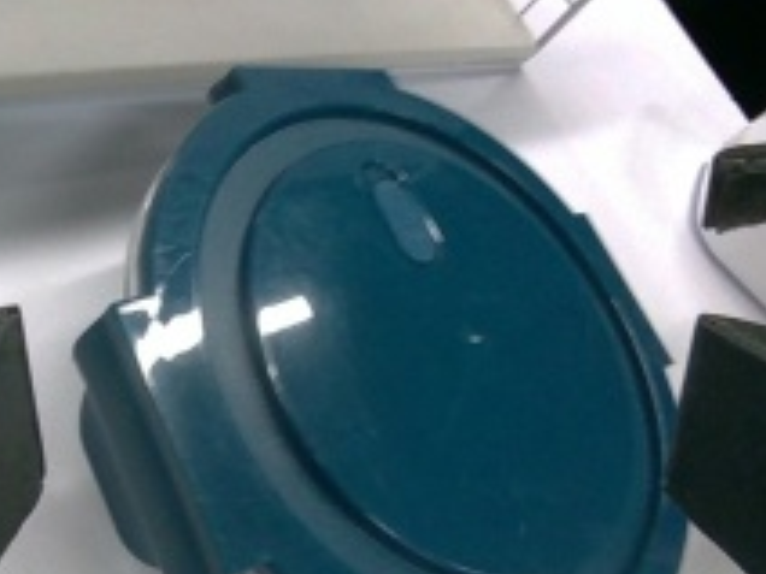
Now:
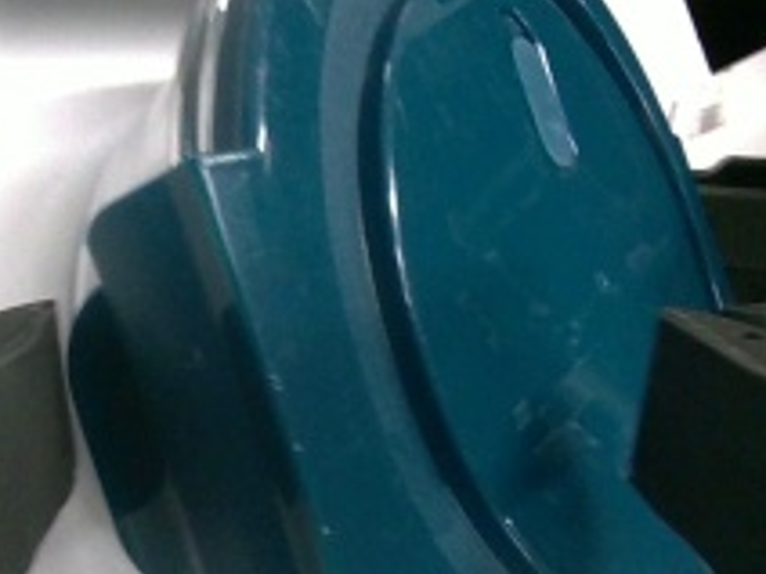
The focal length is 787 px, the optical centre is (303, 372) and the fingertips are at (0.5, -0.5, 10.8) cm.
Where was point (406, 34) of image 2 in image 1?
[276, 199]
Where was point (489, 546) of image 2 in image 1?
[371, 537]
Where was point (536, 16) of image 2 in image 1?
[404, 158]
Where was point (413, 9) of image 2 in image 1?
[285, 180]
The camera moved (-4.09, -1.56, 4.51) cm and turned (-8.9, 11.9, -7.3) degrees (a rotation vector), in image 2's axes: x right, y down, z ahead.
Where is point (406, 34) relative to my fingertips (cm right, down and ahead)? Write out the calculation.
In image 1: (276, 199)
Lens distortion: small
Corrected for the turn = (276, 199) rotated by (8.9, -11.9, 7.3) degrees = (136, 45)
Parallax in x = 136 − 406 = -270 px
Pixels from centre = 136 − 303 = -167 px
Depth = (focal length × move right − pixels from centre × move ahead) / parallax = (787 × (-4.09) − (-167) × 4.51) / (-270) = (-3218.83 − (-753.17)) / (-270) = -2465.66 / (-270) = 9.1 cm
Right of the camera = (x − centre x) × depth / focal length = (406 − 303) × 9.1 / 787 = 1.2 cm
Down from the camera = (y − centre y) × depth / focal length = (34 − 372) × 9.1 / 787 = -3.9 cm
From the fingertips = (right, down, depth) − fingertips = (1.2, -3.9, 9.1) − (0.5, -0.5, 10.8) = (0.7, -3.4, -1.7) cm
Would closing now pinch that exact spot? no
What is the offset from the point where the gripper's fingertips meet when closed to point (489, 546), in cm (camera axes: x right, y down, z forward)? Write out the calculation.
In image 1: (371, 537)
Lens distortion: small
Corrected for the turn = (371, 537) rotated by (8.9, -11.9, 7.3) degrees = (194, 410)
Parallax in x = 194 − 489 = -295 px
Pixels from centre = 194 − 303 = -109 px
Depth = (focal length × move right − pixels from centre × move ahead) / parallax = (787 × (-4.09) − (-109) × 4.51) / (-295) = (-3218.83 − (-491.59)) / (-295) = -2727.24 / (-295) = 9.2 cm
Right of the camera = (x − centre x) × depth / focal length = (489 − 303) × 9.2 / 787 = 2.2 cm
Down from the camera = (y − centre y) × depth / focal length = (546 − 372) × 9.2 / 787 = 2.0 cm
From the fingertips = (right, down, depth) − fingertips = (2.2, 2.0, 9.2) − (0.5, -0.5, 10.8) = (1.7, 2.5, -1.6) cm
Would closing now pinch that exact spot? no
